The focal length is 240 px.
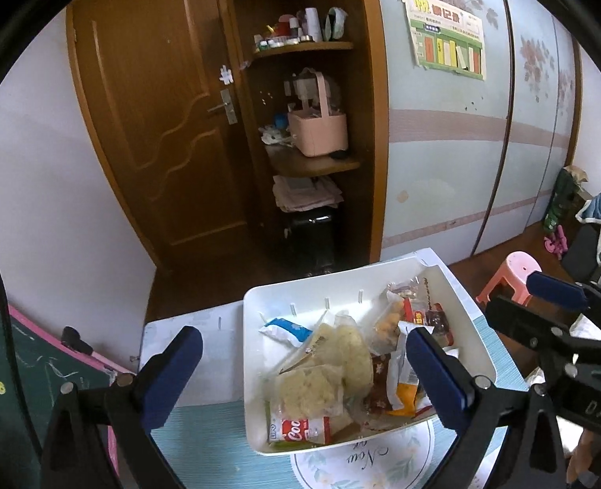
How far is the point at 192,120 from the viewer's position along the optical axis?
104.9 cm

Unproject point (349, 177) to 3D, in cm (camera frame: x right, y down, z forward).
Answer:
(20.0, -27.3, 95.3)

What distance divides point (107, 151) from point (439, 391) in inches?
61.52

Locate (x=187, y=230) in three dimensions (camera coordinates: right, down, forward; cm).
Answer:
(-72.2, -9.7, 143.2)

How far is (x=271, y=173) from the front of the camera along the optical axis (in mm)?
1329

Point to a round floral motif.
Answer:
[365,470]

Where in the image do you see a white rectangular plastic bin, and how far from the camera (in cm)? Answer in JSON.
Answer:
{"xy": [259, 304], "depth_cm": 38.0}

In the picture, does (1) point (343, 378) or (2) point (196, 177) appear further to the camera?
(2) point (196, 177)

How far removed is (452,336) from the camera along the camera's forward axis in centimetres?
30.3

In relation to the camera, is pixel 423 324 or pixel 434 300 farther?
pixel 434 300

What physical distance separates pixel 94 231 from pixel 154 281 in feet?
2.006

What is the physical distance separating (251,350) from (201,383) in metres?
0.133

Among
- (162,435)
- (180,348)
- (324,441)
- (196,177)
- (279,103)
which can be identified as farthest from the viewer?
(196,177)

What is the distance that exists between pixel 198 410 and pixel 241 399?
0.256 ft

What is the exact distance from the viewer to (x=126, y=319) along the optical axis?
3.262ft

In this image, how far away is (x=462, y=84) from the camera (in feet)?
1.965

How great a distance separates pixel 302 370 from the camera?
26.7cm

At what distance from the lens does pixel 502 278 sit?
2.831ft

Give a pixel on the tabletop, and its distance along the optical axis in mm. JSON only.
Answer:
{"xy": [208, 438], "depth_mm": 261}

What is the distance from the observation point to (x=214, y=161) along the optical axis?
1222mm
